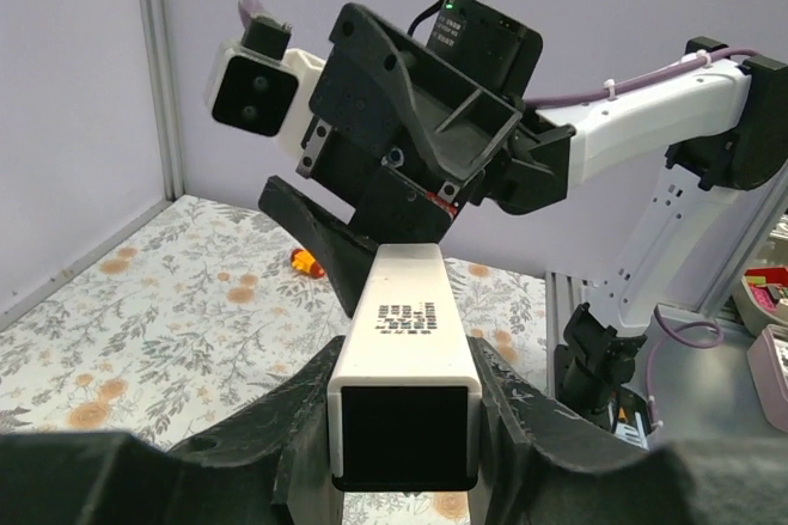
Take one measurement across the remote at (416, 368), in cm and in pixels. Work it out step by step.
Physical size ≈ 2.6 cm
Edge pixels: (335, 368), (475, 368)
Size in the image = 475 - 335 = 140 px
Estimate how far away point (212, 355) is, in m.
0.67
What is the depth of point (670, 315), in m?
0.92
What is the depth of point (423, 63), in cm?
24.9
